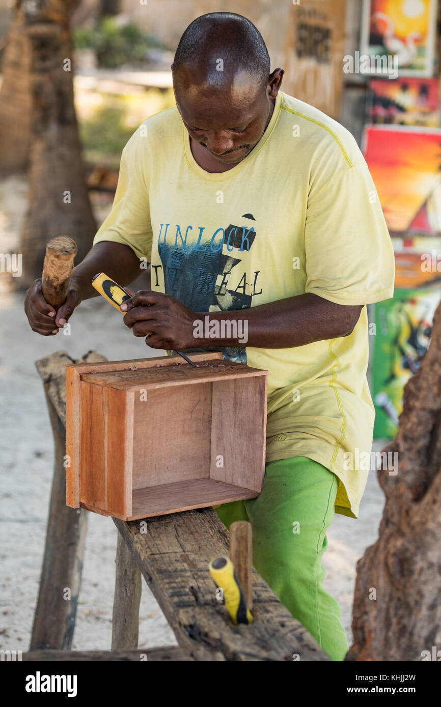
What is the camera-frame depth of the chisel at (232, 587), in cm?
293.7
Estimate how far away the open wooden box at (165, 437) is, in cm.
333.1
